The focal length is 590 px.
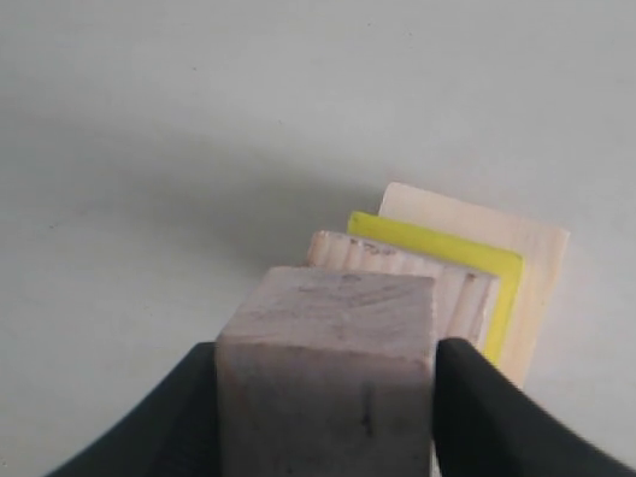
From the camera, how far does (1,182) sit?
17.76 inches

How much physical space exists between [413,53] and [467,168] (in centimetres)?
7.6

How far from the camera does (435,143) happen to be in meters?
0.340

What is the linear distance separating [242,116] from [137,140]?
8.1 cm

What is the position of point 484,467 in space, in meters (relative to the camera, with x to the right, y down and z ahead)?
(0.025, 0.034, 0.090)

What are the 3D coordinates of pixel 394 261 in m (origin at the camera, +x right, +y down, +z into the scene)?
(0.019, 0.006, 0.150)

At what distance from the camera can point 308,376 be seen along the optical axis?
100 mm

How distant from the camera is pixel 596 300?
0.309m

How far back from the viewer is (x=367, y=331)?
105mm

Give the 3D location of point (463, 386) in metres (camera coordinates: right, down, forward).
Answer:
(0.024, 0.024, 0.099)

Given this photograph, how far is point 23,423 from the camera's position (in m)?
0.434

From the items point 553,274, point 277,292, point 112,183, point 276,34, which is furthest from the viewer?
point 112,183

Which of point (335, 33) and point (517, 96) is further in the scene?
point (335, 33)

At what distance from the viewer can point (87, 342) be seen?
0.418 meters

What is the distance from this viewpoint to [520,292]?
0.246 metres

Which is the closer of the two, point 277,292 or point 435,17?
point 277,292

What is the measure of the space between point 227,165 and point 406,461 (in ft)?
1.008

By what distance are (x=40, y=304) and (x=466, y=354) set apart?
1.303 ft

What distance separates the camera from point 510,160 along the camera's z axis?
32.6cm

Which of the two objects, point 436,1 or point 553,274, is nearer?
point 553,274

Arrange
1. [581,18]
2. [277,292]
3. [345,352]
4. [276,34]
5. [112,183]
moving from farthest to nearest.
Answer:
[112,183]
[276,34]
[581,18]
[277,292]
[345,352]

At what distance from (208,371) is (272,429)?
0.049 ft
